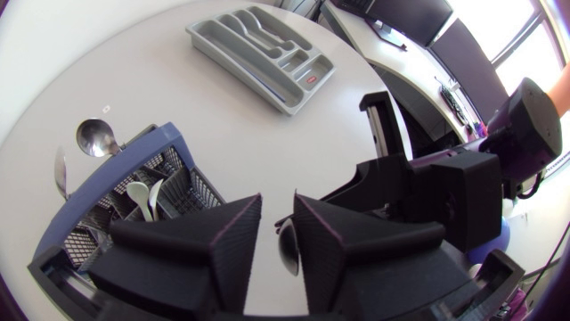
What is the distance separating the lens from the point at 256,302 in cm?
26.4

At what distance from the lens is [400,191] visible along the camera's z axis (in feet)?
0.350

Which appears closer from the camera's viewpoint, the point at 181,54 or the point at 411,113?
the point at 181,54

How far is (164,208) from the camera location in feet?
0.650

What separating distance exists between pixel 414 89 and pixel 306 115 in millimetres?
1908

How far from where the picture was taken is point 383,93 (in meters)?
0.128

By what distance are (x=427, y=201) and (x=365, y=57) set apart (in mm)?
849

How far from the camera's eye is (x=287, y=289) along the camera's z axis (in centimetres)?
29.0

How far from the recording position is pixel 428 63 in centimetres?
126.9

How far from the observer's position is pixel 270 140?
1.354 ft

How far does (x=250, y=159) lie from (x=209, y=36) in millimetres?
378

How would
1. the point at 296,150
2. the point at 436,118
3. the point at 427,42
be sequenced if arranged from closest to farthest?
the point at 296,150 < the point at 427,42 < the point at 436,118

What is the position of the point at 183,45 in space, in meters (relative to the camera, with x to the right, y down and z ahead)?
(-0.254, -0.272, 0.457)

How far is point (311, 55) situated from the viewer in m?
0.534

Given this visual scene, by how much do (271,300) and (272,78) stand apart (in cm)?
47.9

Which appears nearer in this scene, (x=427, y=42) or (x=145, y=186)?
(x=145, y=186)

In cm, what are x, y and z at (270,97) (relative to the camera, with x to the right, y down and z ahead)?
(-1.3, -10.1, 41.9)

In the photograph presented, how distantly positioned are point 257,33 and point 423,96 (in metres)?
1.974

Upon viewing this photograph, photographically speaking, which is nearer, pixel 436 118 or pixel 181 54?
pixel 181 54

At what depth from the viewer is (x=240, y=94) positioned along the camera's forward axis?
441 millimetres

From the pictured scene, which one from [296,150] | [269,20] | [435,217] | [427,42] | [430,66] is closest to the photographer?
[435,217]

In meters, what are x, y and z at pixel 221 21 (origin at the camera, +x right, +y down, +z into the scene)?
(-0.161, -0.360, 0.494)

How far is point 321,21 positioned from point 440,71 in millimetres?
1279
